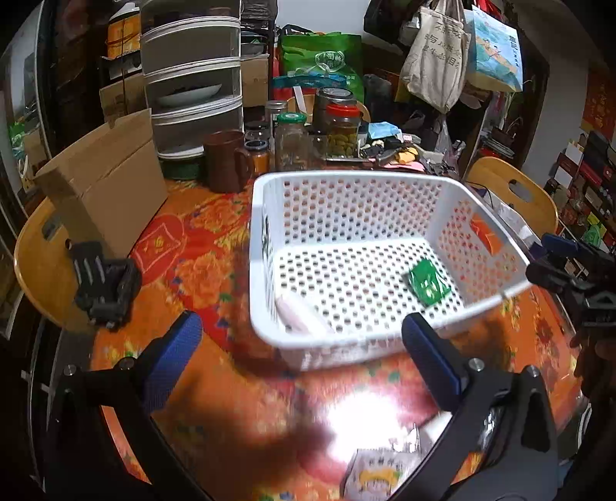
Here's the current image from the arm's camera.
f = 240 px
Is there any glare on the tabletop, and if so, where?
yes, a bright patch near the bottom centre
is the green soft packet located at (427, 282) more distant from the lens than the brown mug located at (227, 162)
no
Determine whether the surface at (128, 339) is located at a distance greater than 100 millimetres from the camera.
yes
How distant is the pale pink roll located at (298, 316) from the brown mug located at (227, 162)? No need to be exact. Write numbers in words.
three hundred sixty-two millimetres
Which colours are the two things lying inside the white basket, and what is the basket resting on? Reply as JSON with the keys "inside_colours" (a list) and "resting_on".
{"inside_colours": ["green", "pale pink"], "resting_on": "table"}
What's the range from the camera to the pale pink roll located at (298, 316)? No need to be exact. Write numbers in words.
two hundred eighty-seven millimetres
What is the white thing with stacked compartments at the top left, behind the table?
a plastic drawer unit
